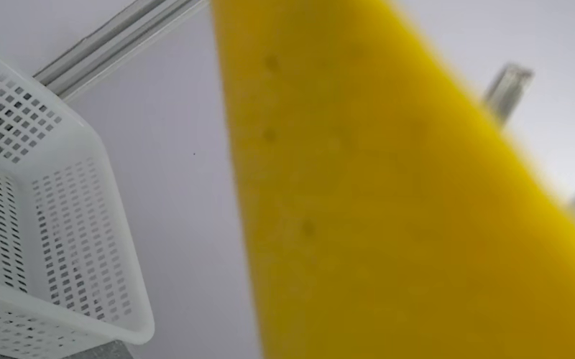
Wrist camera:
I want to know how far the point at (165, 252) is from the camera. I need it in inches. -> The point at (165, 252) sits about 30.6 in away.
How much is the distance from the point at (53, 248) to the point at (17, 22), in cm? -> roughly 26.8 cm
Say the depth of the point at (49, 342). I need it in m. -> Looks like 0.512 m.
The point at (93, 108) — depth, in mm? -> The point at (93, 108) sits about 820 mm away.
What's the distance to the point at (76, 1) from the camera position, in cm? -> It's 74.3 cm away.
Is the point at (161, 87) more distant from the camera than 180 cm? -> no
